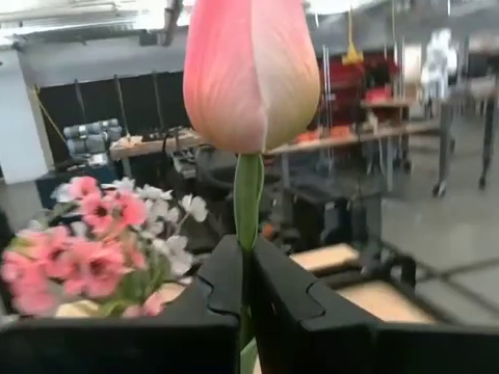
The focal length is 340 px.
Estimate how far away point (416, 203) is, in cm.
320.6
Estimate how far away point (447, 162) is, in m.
3.234
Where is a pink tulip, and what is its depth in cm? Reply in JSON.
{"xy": [252, 79], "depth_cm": 8.1}
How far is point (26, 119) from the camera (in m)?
4.481
